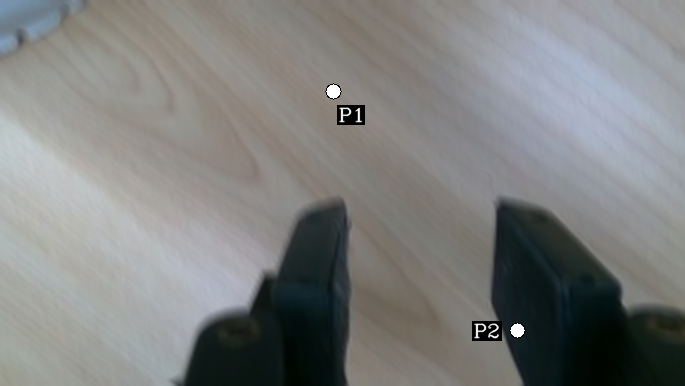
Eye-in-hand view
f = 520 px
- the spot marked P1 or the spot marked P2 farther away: spot marked P1
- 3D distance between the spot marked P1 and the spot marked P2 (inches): 4.5
